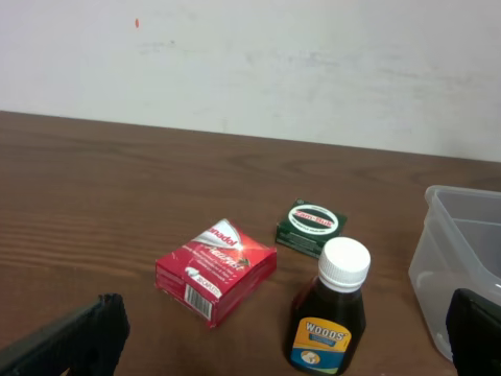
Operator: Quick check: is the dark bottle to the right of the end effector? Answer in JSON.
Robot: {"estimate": true}
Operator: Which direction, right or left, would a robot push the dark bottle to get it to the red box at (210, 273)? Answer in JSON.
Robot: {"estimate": "left"}
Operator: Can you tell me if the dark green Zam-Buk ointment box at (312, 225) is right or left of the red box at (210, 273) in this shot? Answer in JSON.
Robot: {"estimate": "right"}
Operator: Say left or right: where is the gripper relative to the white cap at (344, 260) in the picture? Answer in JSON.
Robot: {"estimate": "left"}
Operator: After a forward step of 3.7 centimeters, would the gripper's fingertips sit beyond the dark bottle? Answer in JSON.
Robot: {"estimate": false}
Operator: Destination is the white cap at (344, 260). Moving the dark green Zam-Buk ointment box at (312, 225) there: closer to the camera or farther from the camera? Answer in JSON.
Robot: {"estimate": "closer"}
